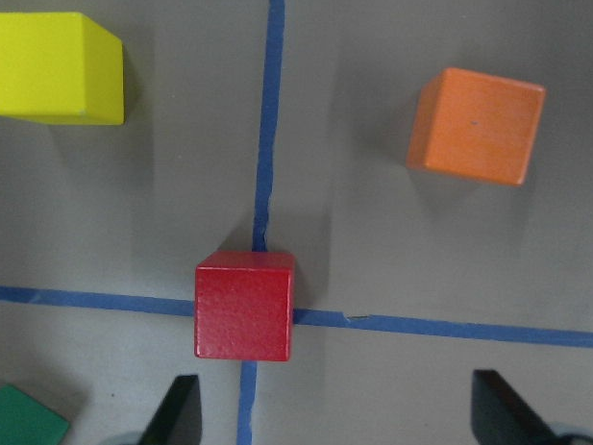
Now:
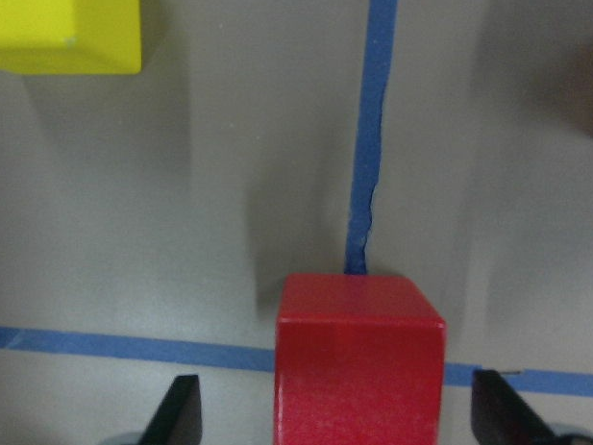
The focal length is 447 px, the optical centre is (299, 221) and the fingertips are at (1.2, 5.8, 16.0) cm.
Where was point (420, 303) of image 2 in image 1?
[287, 262]
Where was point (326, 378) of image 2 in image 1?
[224, 301]
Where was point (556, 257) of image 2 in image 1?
[386, 240]
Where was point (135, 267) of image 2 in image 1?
[117, 248]
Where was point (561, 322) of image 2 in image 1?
[391, 283]
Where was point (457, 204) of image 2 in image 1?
[322, 206]
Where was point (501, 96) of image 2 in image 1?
[345, 140]
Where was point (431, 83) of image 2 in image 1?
[302, 132]
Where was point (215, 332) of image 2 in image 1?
[169, 290]
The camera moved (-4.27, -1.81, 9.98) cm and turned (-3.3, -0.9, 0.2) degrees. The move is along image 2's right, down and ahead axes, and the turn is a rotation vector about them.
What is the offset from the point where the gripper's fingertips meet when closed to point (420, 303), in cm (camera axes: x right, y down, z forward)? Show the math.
Same point in image 1: (287, 262)
Lens distortion: small
Corrected for the turn = (287, 262) rotated by (3.3, 0.9, -0.2) degrees = (294, 236)
Parallax in x = 294 − 420 = -126 px
Pixels from centre = 294 − 299 = -5 px
Depth = (focal length × move right − pixels from centre × move ahead) / parallax = (447 × (-4.27) − (-5) × 9.98) / (-126) = (-1908.69 − (-49.9)) / (-126) = -1858.79 / (-126) = 14.8 cm
Right of the camera = (x − centre x) × depth / focal length = (420 − 299) × 14.8 / 447 = 4.0 cm
Down from the camera = (y − centre y) × depth / focal length = (303 − 221) × 14.8 / 447 = 2.7 cm
From the fingertips = (right, down, depth) − fingertips = (4.0, 2.7, 14.8) − (1.2, 5.8, 16.0) = (2.8, -3.1, -1.2) cm
Between the fingers? no
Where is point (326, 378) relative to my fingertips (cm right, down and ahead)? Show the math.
Same point in image 1: (224, 301)
Lens distortion: small
Corrected for the turn = (224, 301) rotated by (3.3, 0.9, -0.2) degrees = (232, 275)
Parallax in y = 275 − 378 = -103 px
Pixels from centre = 275 − 221 = 54 px
Depth = (focal length × move down − pixels from centre × move ahead) / parallax = (447 × (-1.81) − 54 × 9.98) / (-103) = (-809.07 − 538.92) / (-103) = -1347.99 / (-103) = 13.1 cm
Right of the camera = (x − centre x) × depth / focal length = (326 − 299) × 13.1 / 447 = 0.8 cm
Down from the camera = (y − centre y) × depth / focal length = (378 − 221) × 13.1 / 447 = 4.6 cm
From the fingertips = (right, down, depth) − fingertips = (0.8, 4.6, 13.1) − (1.2, 5.8, 16.0) = (-0.4, -1.2, -2.9) cm
Between the fingers? maybe
